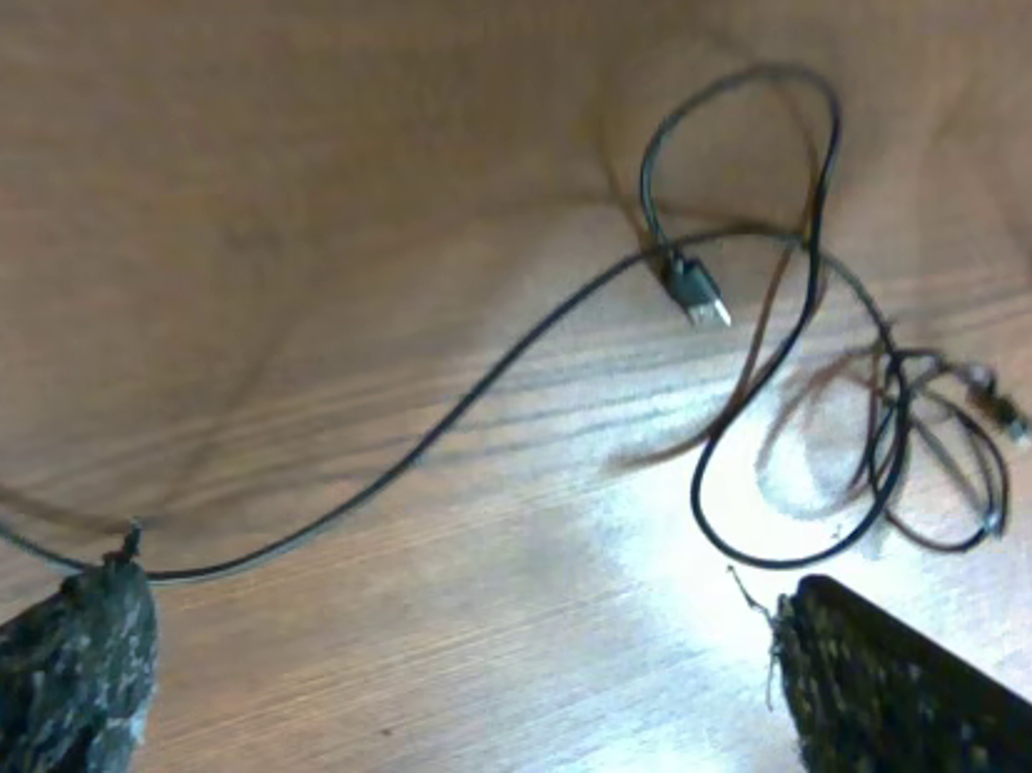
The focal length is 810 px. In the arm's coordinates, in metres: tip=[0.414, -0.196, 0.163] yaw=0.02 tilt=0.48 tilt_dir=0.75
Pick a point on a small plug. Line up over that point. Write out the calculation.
Small plug: pixel (691, 285)
Where the gripper would land: (287, 359)
Gap right in the image ≈ 0.142 m
Gap up in the image ≈ 0.020 m
Image right, in the arm's axes = (cos(yaw), sin(yaw)) = (cos(0.02), sin(0.02)) = (1.000, 0.020)
Image up, in the arm's axes = (-sin(yaw), cos(yaw)) = (-0.020, 1.000)
Move = gap right × image right + gap up × image up = 0.142 × (1.000, 0.020) + 0.020 × (-0.020, 1.000) = (0.142, 0.023) m
Target = tip + move = (0.414, -0.196) + (0.142, 0.023) = (0.556, -0.173) m
Distance to move = √(0.142² + 0.023²) = 0.144 m
Already lined up (within 0.02 m)? 0.144 ≥ 0.02, so no
